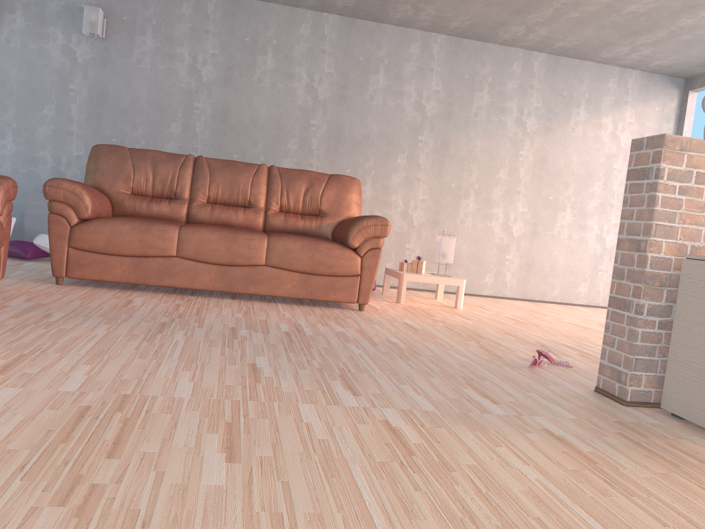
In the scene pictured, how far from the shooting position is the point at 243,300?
4.00 meters

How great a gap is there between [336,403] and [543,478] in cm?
70

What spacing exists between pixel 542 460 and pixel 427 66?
4.82m

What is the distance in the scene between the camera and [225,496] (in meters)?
1.25

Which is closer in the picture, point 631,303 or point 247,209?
point 631,303

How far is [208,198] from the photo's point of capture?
454 centimetres

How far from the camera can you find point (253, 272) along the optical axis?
3.96m

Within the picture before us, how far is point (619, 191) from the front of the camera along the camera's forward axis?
633 centimetres

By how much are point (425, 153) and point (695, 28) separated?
2430mm

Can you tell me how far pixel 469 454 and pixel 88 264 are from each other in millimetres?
2916

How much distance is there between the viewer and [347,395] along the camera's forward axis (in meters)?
2.09

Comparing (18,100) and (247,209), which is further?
(18,100)

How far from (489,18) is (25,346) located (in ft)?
14.9

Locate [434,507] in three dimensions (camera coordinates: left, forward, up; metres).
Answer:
(-0.17, 1.31, -0.52)

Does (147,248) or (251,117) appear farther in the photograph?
(251,117)

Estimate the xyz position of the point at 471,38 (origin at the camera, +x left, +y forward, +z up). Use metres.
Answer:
(-1.14, 5.85, 2.17)

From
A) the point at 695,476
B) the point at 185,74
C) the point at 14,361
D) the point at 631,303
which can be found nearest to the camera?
the point at 695,476

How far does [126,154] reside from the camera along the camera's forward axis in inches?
176

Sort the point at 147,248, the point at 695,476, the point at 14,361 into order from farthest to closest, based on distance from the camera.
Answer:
1. the point at 147,248
2. the point at 14,361
3. the point at 695,476

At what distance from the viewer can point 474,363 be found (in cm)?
286

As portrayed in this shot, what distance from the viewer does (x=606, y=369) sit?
2.51 meters

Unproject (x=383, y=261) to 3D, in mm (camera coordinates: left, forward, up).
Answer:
(-304, 5918, 30)

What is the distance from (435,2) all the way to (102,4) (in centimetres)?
284
